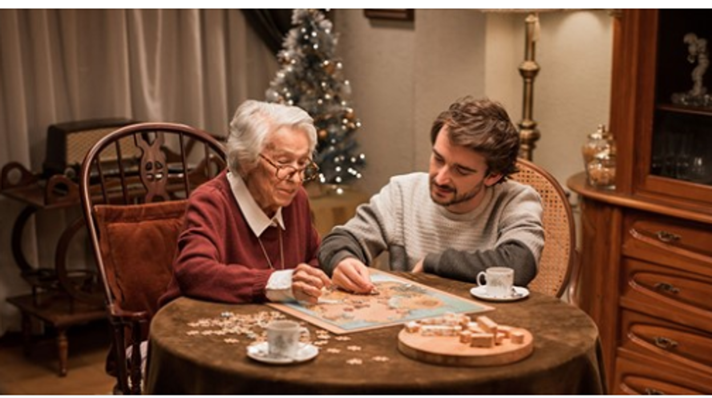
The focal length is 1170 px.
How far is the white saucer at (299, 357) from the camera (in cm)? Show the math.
Edge pixels: (246, 352), (318, 353)
Actual size ≈ 14.1 cm
Size in the image = sqrt((318 - 246)^2 + (353 - 352)^2) = 72 px
Depth = focal length * actual size / size in the image = 1170 * 14.1 / 72 = 229.1 cm
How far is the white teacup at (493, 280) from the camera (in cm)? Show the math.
Edge pixels: (476, 281), (513, 281)
Actual size ≈ 8.7 cm
Size in the image = 513 - 476 = 37 px
Depth = focal length * actual size / size in the image = 1170 * 8.7 / 37 = 275.1 cm
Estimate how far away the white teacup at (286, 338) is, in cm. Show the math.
Edge pixels: (284, 319), (284, 358)
Actual size ≈ 7.5 cm
Size in the image = 358 - 319 = 39 px
Depth = focal length * actual size / size in the image = 1170 * 7.5 / 39 = 225.0 cm
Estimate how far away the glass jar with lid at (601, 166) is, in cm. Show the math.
Edge pixels: (607, 144), (607, 188)
Actual size ≈ 15.3 cm
Size in the image = 188 - 144 = 44 px
Depth = focal length * actual size / size in the image = 1170 * 15.3 / 44 = 406.8 cm
